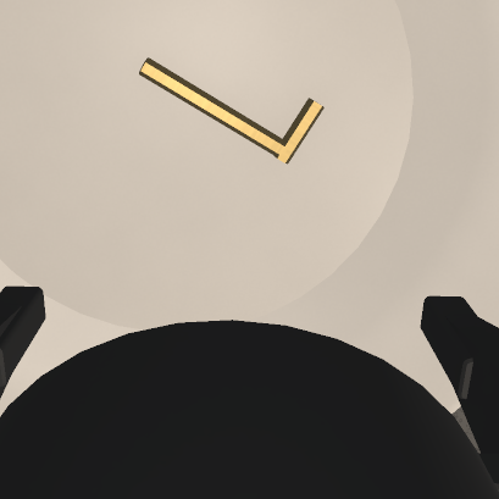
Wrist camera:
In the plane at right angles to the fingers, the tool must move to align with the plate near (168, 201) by 20 mm left and 5 mm up.
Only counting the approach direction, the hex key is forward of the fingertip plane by 54 mm.
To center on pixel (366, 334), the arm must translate right.
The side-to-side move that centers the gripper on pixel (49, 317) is 59 mm left.
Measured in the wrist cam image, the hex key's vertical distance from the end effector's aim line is 31 mm up.
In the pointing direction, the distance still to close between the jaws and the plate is 57 mm.
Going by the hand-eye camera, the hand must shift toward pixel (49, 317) down.
